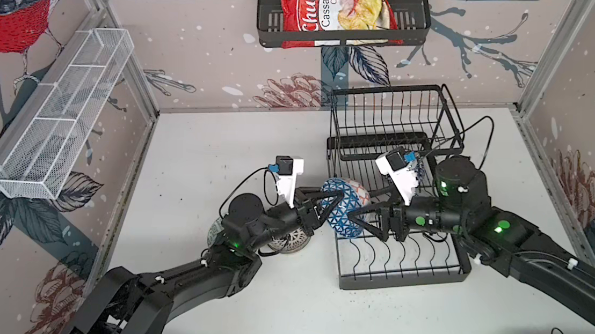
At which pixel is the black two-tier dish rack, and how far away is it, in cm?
(367, 260), 91.5 cm
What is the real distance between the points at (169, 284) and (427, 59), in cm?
93.5
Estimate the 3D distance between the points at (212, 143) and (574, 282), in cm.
93.7
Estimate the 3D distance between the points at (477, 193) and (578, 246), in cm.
59.5
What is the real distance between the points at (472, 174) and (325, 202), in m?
0.299
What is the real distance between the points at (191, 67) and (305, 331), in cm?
79.3
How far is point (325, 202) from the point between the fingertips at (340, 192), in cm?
3.7
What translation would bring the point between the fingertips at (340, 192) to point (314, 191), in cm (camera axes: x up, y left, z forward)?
0.2, 4.9, -0.5
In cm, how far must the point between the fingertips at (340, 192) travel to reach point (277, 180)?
13.2
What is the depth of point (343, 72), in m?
1.190
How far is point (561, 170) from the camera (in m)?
1.100
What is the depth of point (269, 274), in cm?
89.7
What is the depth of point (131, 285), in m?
0.485
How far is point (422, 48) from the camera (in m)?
1.127
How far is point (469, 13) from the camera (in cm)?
103.0
